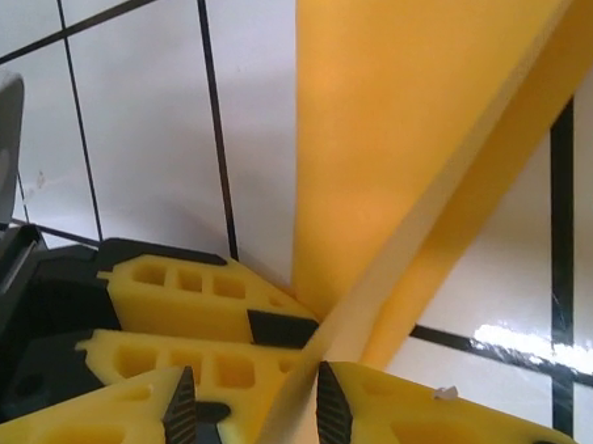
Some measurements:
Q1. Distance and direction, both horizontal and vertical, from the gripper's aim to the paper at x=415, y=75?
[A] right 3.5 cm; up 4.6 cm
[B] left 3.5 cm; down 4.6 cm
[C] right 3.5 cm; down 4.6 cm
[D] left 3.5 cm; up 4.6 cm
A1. A

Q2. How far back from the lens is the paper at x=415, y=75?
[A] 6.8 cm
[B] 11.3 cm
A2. B

